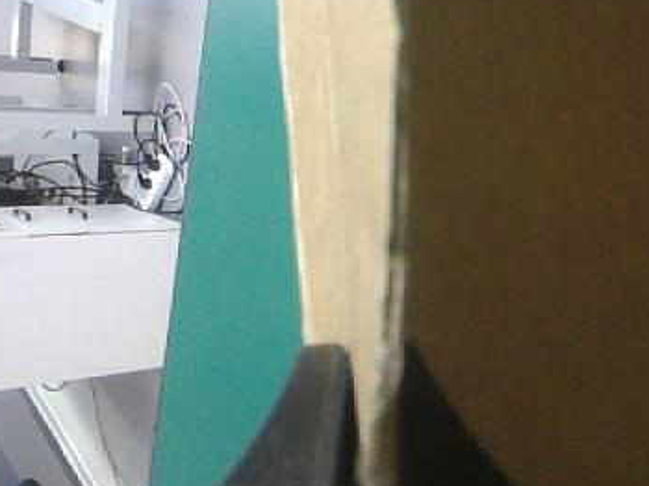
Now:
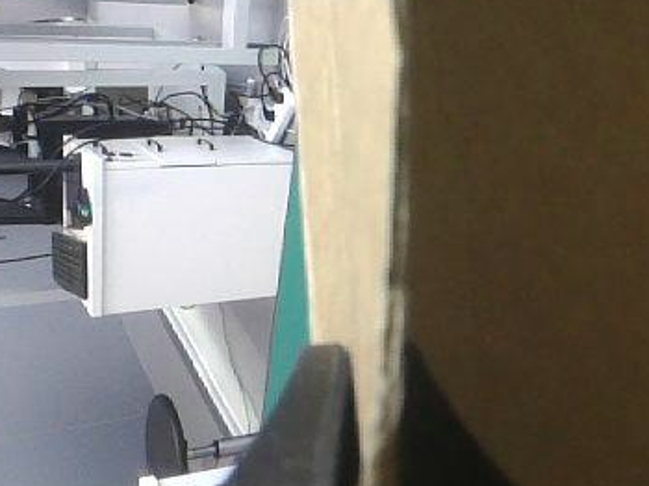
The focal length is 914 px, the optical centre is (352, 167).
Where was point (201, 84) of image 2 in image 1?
[72, 152]
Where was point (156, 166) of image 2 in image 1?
[25, 235]
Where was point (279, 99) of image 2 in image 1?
[155, 166]
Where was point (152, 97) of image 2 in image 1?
[19, 167]
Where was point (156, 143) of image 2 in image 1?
[24, 213]
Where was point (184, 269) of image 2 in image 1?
[54, 342]
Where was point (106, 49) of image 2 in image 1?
out of view
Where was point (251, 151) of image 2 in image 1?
[126, 219]
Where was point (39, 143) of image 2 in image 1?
out of view
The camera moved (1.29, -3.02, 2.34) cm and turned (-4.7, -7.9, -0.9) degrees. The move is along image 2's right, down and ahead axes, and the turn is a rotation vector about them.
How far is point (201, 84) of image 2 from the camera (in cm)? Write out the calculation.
In image 1: (72, 152)
Lens distortion: small
With the camera's turn undone = (72, 152) rotated by (4.7, 7.9, 0.9) degrees = (205, 75)
Shift in y = 75 − 84 = -9 px, too small to triangulate
Estimated depth ≈ 276.7 cm
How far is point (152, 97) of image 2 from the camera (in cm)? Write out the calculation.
In image 1: (19, 167)
Lens distortion: small
With the camera's turn undone = (19, 167) rotated by (4.7, 7.9, 0.9) degrees = (156, 89)
Shift in y = 89 − 97 = -8 px, too small to triangulate
Estimated depth ≈ 295.9 cm
